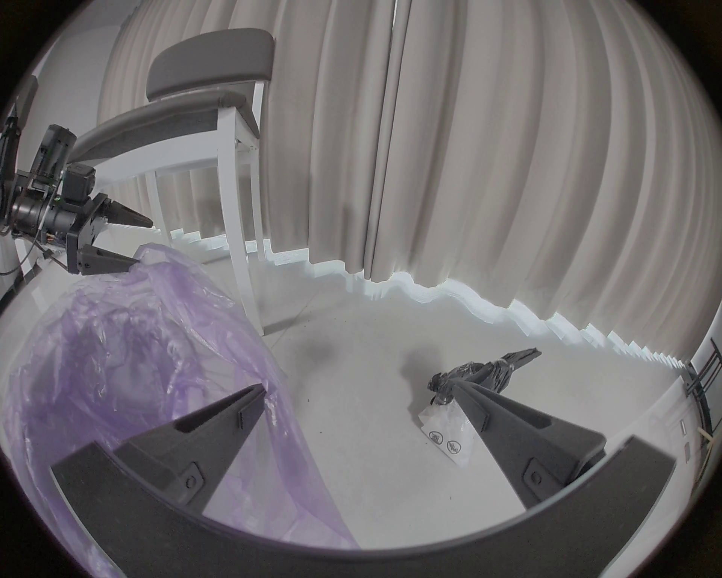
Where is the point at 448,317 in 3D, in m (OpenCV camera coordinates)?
(0.250, 0.080, 0.523)

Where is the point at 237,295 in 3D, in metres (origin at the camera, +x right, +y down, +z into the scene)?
(-0.358, 0.019, 0.508)

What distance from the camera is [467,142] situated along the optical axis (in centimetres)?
36.4

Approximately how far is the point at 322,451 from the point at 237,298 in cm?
45.8

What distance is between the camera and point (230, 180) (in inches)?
8.92

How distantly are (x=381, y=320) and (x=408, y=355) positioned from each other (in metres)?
0.117

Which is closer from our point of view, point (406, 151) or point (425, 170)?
point (406, 151)

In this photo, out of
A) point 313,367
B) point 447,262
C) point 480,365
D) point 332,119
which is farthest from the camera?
point 447,262

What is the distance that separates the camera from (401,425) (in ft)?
0.907

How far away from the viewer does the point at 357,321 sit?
476 millimetres

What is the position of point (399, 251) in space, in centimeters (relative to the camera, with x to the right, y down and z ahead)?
(11.7, -11.3, 57.7)

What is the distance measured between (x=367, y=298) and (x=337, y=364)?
241mm

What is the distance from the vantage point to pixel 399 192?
0.445m

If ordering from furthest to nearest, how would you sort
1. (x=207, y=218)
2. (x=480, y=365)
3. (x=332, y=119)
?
(x=207, y=218) → (x=332, y=119) → (x=480, y=365)

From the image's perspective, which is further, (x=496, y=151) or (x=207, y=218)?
(x=207, y=218)

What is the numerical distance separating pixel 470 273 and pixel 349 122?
22.98 inches

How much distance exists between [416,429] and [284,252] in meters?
0.687

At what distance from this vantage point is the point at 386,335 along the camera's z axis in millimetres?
447

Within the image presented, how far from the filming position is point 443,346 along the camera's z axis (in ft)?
1.415

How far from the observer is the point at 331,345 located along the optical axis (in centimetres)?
40.8

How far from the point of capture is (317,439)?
247mm

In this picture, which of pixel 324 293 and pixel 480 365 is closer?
pixel 480 365

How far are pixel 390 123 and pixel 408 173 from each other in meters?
0.128
